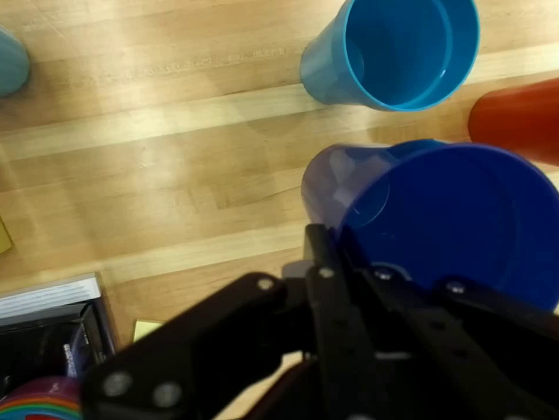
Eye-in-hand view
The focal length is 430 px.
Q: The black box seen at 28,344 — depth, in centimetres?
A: Approximately 34.9 cm.
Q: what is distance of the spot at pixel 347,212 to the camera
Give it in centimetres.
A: It's roughly 15.6 cm from the lens.
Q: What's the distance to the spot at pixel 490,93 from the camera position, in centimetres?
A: 43.0 cm.
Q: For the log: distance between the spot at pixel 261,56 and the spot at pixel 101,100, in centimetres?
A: Roughly 15.1 cm in a straight line.
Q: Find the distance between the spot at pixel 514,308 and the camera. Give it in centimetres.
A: The depth is 11.4 cm.
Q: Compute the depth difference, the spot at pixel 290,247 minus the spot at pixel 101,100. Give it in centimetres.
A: By about 6.1 cm.
